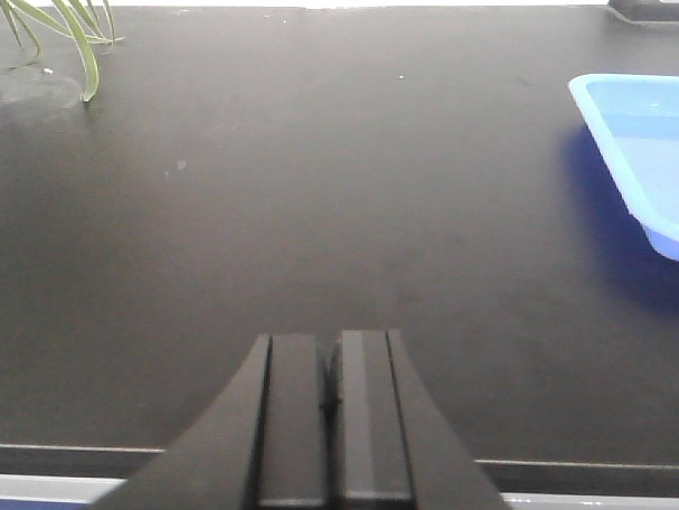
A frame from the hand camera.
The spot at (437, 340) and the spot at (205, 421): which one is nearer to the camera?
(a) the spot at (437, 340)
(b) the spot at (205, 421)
(b) the spot at (205, 421)
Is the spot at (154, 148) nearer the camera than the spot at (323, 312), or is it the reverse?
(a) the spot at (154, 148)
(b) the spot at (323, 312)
(b) the spot at (323, 312)
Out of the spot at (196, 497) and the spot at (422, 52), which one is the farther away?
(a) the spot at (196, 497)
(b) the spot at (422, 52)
(b) the spot at (422, 52)
